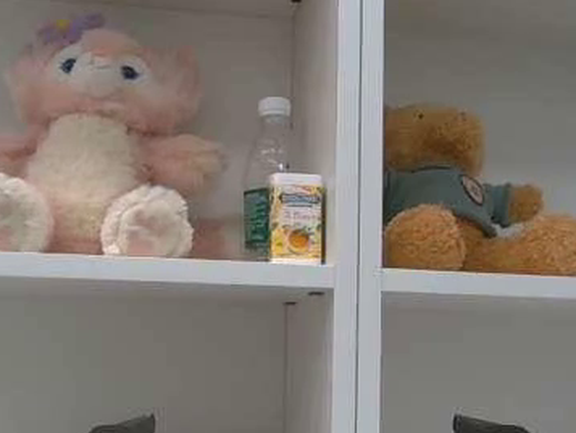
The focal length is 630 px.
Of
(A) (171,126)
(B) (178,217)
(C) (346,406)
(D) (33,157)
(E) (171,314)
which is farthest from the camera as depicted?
(E) (171,314)

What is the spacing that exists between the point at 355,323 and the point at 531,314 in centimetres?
32.0

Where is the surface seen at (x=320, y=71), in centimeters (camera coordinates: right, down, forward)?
(2.9, -13.0, 59.1)

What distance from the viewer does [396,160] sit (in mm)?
691

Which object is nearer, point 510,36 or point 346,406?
point 346,406

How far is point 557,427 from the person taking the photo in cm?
74.1

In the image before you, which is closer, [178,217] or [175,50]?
[178,217]

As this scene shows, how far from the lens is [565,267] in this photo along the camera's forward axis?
0.562 meters

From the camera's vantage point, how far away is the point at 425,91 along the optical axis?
801 millimetres

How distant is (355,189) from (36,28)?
44.8 cm

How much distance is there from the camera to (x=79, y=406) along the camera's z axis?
0.657 m

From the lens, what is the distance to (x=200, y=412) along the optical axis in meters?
0.677

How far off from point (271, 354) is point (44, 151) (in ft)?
1.055

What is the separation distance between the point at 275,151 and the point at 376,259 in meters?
0.181

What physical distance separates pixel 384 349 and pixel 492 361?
13.5 cm

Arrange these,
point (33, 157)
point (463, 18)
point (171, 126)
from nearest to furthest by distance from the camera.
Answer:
point (33, 157)
point (171, 126)
point (463, 18)

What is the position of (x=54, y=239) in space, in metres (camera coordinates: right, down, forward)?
(-0.203, 0.021, 0.544)

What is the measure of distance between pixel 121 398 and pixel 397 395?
312 millimetres

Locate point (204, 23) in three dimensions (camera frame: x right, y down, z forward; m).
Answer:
(-0.098, -0.224, 0.763)

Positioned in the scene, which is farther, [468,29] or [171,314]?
[468,29]

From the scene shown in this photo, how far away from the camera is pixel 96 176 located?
0.563m

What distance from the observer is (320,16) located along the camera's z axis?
1.993ft

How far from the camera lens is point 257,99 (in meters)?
0.755
